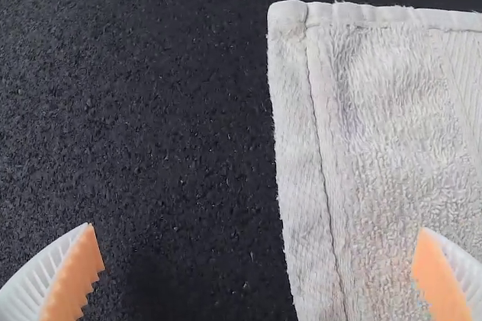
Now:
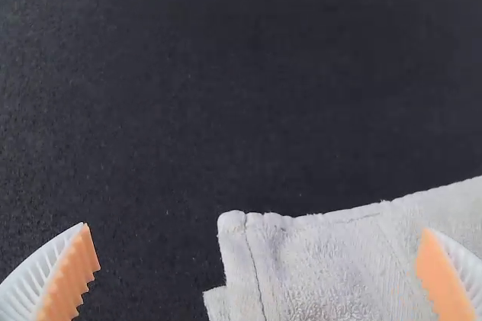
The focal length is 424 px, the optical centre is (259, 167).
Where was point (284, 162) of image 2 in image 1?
out of view
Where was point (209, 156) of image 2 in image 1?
out of view
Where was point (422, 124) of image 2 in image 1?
out of view
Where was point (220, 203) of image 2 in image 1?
out of view
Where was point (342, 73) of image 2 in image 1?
out of view
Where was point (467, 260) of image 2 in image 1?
on the gripper
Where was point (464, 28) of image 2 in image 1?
out of view
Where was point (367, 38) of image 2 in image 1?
out of view
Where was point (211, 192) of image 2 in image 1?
out of view
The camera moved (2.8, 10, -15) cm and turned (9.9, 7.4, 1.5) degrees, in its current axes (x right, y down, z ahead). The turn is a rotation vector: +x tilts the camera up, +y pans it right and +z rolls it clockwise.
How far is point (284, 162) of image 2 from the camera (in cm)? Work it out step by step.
In image 1: out of view, so can't triangulate
Depth by eye ~ 23.7 cm
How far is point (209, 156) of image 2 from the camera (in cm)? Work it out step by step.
In image 1: out of view, so can't triangulate
Depth by eye ~ 23.6 cm
